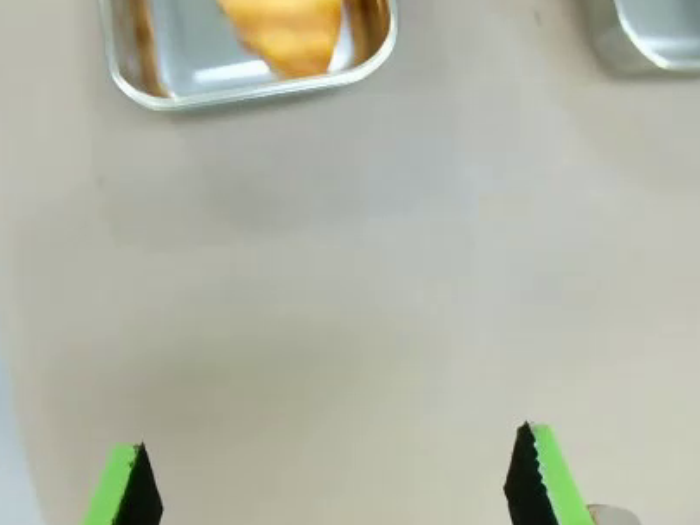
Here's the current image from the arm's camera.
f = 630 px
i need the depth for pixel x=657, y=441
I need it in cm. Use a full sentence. From the viewpoint of this photo, pixel x=657, y=441 is 34.1 cm away.
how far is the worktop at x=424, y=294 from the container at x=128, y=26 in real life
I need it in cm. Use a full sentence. The straight-line distance between the container at x=128, y=26 and the worktop at x=424, y=294 is 19.9 cm.
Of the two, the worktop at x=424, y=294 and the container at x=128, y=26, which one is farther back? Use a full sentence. Between the worktop at x=424, y=294 and the container at x=128, y=26, the greater distance from the camera belongs to the worktop.
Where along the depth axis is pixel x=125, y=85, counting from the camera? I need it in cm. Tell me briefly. The distance between the lens and pixel x=125, y=85 is 24.9 cm.
